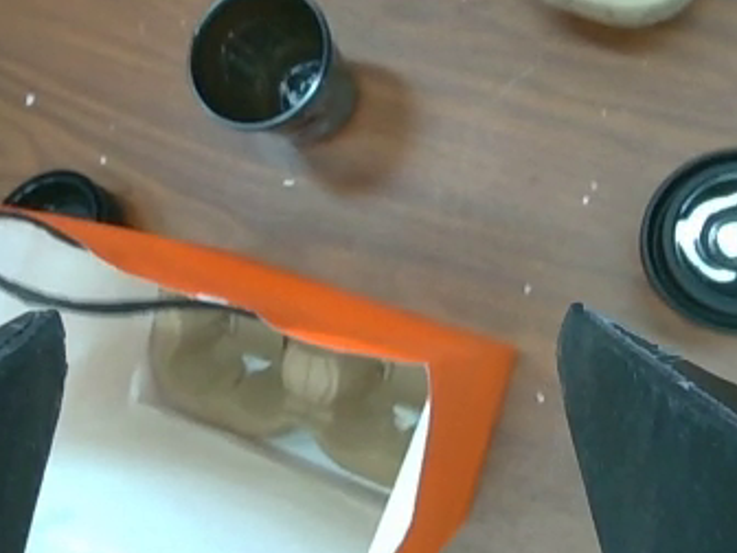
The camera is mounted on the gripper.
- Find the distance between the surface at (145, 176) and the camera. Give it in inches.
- Around 24.3 inches.
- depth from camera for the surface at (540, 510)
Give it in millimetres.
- It's 523 millimetres away.
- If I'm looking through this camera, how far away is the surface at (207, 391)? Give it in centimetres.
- Maybe 56.7 centimetres.
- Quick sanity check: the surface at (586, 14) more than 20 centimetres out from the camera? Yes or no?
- yes
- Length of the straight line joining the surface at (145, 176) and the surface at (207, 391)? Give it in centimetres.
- I'd say 16.6 centimetres.
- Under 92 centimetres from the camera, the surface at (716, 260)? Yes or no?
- yes
